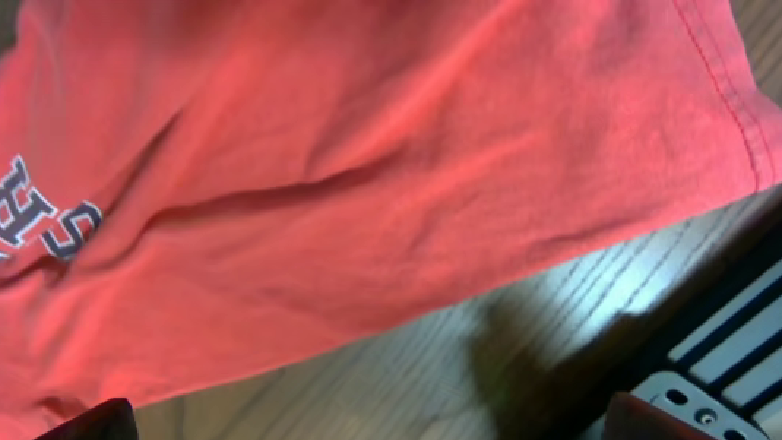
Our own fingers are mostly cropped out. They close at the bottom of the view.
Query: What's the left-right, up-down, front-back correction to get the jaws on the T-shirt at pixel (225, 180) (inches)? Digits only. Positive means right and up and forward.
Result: (-2.9, +0.2, +6.8)
